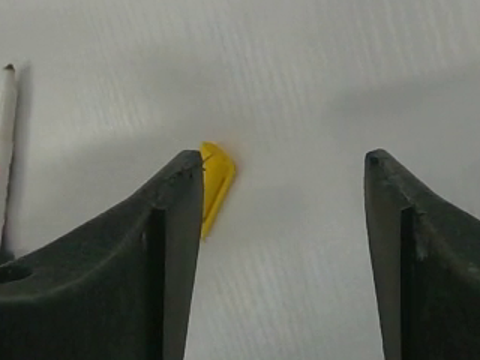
If the robot moves its gripper to the right, does the gripper move toward the yellow cap @ [219, 164]?
=> No.
So if the arm pushes the gripper 1.6 centimeters forward, do the fingertips end up past the yellow cap @ [219, 164] or not?
=> No.
